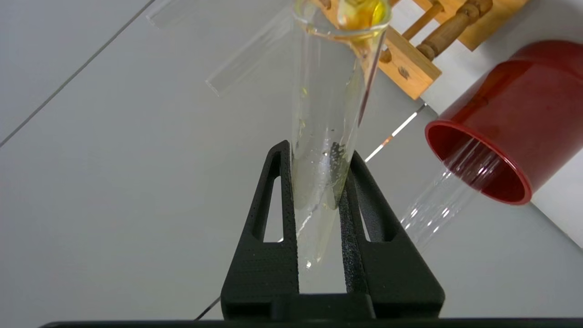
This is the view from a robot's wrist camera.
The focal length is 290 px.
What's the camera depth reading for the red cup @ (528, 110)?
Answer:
approx. 17.8 cm
